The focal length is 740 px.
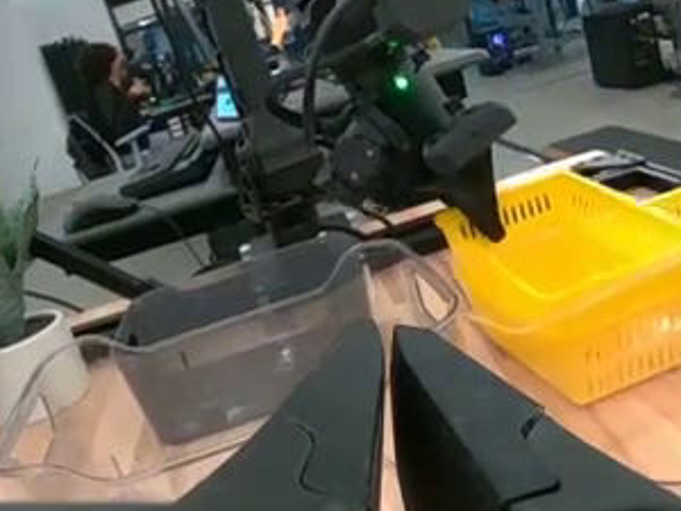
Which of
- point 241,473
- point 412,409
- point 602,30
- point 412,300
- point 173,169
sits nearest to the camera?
point 241,473

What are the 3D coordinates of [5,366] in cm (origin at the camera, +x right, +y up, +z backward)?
(-30.1, -9.9, -65.7)

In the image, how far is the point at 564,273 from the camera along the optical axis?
1.939ft

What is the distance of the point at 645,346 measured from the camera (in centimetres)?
45.1

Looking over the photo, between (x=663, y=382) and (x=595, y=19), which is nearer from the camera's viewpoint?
(x=663, y=382)

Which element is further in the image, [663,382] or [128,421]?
[128,421]

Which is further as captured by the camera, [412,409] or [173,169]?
[173,169]

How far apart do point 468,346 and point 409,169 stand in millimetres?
146

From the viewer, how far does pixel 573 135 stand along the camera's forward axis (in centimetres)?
358.7

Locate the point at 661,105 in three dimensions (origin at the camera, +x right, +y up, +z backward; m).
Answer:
(1.599, 0.751, -3.657)

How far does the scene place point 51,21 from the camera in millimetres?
4549

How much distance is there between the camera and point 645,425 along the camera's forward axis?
416 millimetres

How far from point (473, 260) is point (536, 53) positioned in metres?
4.581

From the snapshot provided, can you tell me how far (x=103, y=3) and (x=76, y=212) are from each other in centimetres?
403.3

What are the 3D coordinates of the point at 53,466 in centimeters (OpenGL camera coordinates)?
(-22.0, -16.1, -56.3)

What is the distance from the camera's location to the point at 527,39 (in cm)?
474.6

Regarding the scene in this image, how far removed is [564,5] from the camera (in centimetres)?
468.5

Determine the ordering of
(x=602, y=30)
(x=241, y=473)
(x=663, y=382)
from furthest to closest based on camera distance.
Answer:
1. (x=602, y=30)
2. (x=663, y=382)
3. (x=241, y=473)

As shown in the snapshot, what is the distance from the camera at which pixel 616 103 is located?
393.4 cm

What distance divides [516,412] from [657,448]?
0.362 meters

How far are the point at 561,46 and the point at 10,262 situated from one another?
4.633 m

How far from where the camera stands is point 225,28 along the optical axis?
2.305 feet

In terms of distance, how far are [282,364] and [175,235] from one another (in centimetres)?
54.6
